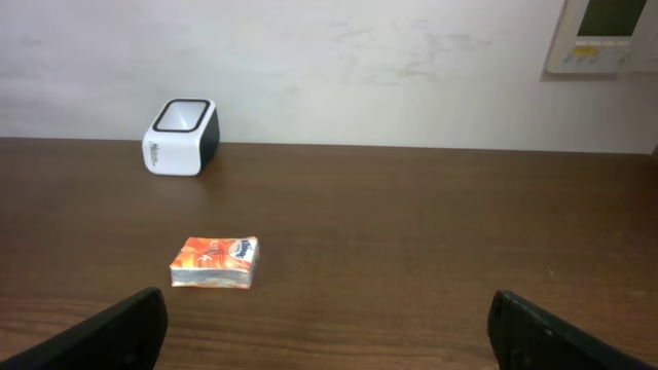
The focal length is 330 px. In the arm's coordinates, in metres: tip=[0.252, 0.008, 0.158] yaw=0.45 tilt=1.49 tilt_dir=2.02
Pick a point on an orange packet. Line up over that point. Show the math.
Orange packet: pixel (214, 261)
Where the gripper would land: below the picture
Offset right in the picture ≈ -0.104 m
Offset up in the picture ≈ 0.169 m
Picture right, in the arm's axes = (cos(yaw), sin(yaw)) = (cos(0.45), sin(0.45)) = (0.900, 0.435)
Picture up, in the arm's axes = (-sin(yaw), cos(yaw)) = (-0.435, 0.900)
Move = offset right × picture right + offset up × picture up = -0.104 × (0.900, 0.435) + 0.169 × (-0.435, 0.900) = (-0.167, 0.107) m
Target = tip + move = (0.252, 0.008) + (-0.167, 0.107) = (0.085, 0.115) m
Length of the move = √((-0.167)² + 0.107²) = 0.198 m
Lined up to begin with (within 0.02 m)? 0.198 ≥ 0.02, so no
